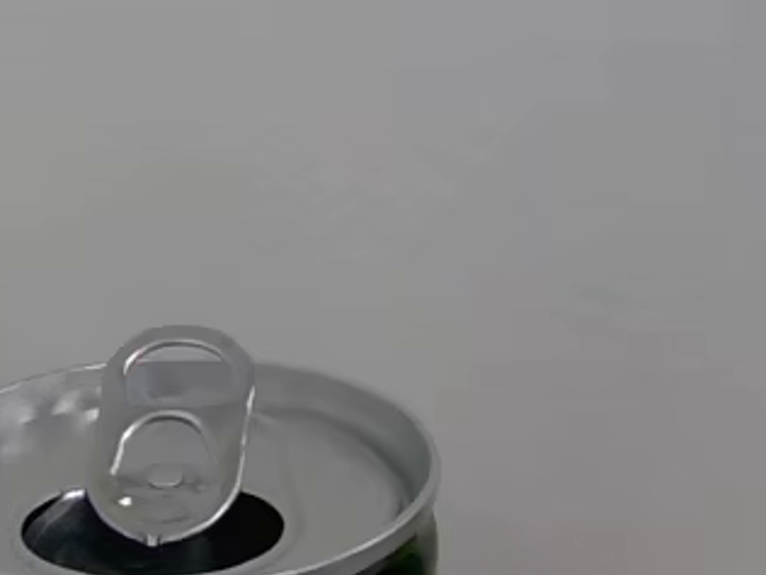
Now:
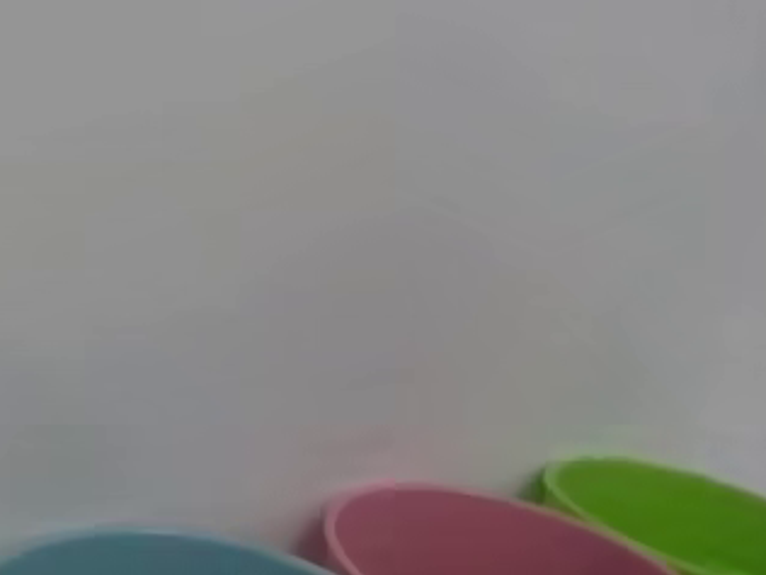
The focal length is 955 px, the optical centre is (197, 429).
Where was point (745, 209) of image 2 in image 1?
out of view
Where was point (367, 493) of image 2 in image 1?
out of view
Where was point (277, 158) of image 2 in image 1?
[385, 268]
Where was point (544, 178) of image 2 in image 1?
out of view
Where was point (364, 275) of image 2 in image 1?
[552, 430]
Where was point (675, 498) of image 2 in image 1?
out of view
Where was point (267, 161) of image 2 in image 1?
[366, 276]
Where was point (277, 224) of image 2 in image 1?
[387, 379]
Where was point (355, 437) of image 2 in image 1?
out of view
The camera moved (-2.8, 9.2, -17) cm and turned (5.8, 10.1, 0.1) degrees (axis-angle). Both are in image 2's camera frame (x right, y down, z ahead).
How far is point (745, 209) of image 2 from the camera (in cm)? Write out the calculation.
In image 1: out of view, so can't triangulate
Depth by eye ≈ 58.3 cm
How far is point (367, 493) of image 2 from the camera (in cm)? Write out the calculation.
In image 1: out of view, so can't triangulate
Depth by eye ≈ 45.9 cm
